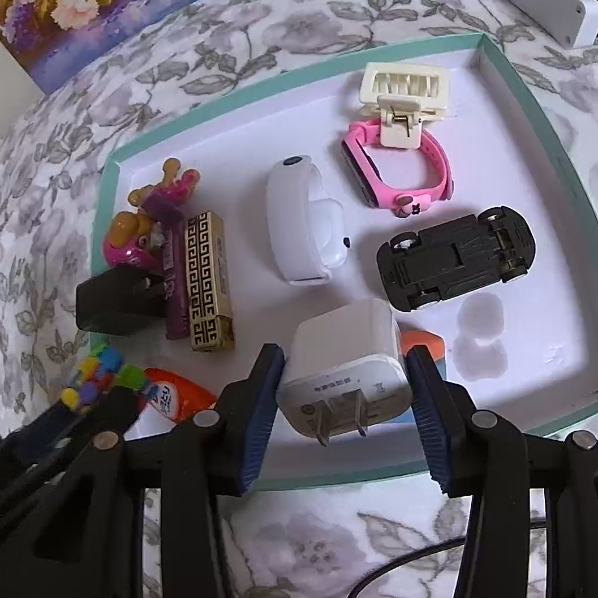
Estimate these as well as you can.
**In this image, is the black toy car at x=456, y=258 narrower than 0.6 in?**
no

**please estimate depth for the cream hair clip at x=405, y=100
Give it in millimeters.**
roughly 162 mm

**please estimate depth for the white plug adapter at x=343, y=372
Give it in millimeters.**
roughly 89 mm

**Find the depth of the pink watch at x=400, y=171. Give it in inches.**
roughly 7.6 in

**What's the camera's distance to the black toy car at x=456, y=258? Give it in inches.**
roughly 5.8 in

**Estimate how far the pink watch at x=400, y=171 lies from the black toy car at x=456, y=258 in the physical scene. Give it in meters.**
roughly 0.069 m

